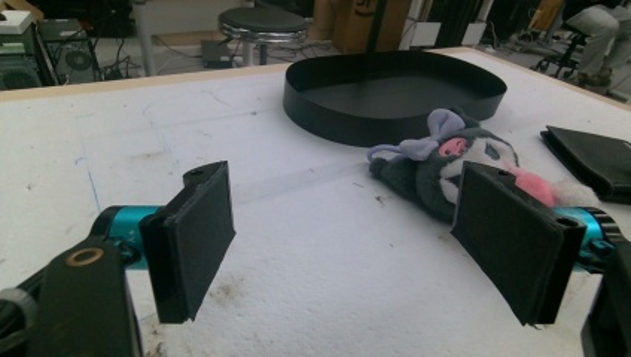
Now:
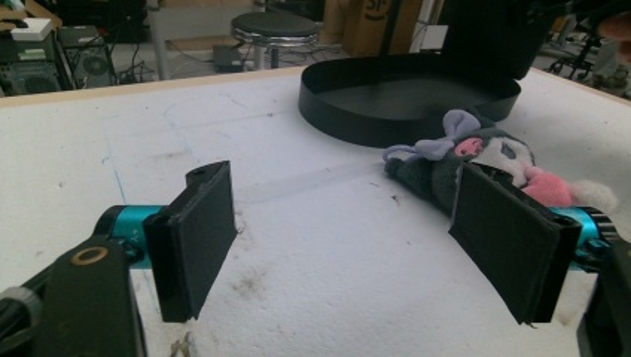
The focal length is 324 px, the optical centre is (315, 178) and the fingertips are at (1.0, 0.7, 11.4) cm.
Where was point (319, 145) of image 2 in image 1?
[303, 144]
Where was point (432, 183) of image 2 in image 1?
[416, 184]
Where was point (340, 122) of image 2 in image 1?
[324, 121]
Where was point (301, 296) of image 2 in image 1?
[280, 302]
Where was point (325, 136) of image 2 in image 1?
[309, 135]
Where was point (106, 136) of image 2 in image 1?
[80, 135]
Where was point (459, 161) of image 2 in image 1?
[443, 161]
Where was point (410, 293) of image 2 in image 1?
[392, 298]
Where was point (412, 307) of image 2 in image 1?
[394, 312]
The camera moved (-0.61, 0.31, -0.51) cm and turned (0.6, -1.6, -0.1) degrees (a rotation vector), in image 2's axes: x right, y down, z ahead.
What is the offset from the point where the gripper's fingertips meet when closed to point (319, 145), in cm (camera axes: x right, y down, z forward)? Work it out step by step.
Same point in image 1: (303, 144)
Lens distortion: small
Corrected for the turn = (303, 144) rotated by (-0.6, 1.6, 0.1) degrees = (312, 147)
Shift in x = 312 - 319 = -7 px, too small to triangulate
Depth ≈ 29.1 cm
Right of the camera = (x - centre x) · depth / focal length = (319 - 315) · 29.1 / 324 = 0.4 cm
Down from the camera = (y - centre y) · depth / focal length = (145 - 178) · 29.1 / 324 = -3.0 cm
Offset = (right, down, depth) - fingertips = (0.4, -3.0, 29.1) - (1.0, 0.7, 11.4) = (-0.6, -3.7, 17.7) cm
Between the fingers? no
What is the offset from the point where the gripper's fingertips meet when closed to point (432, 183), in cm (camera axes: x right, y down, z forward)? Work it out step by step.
Same point in image 1: (416, 184)
Lens distortion: small
Corrected for the turn = (416, 184) rotated by (-0.6, 1.6, 0.1) degrees = (426, 188)
Shift in x = 426 - 432 = -6 px, too small to triangulate
Depth ≈ 23.2 cm
Right of the camera = (x - centre x) · depth / focal length = (432 - 315) · 23.2 / 324 = 8.4 cm
Down from the camera = (y - centre y) · depth / focal length = (183 - 178) · 23.2 / 324 = 0.4 cm
Offset = (right, down, depth) - fingertips = (8.4, 0.4, 23.2) - (1.0, 0.7, 11.4) = (7.4, -0.3, 11.8) cm
Between the fingers? no
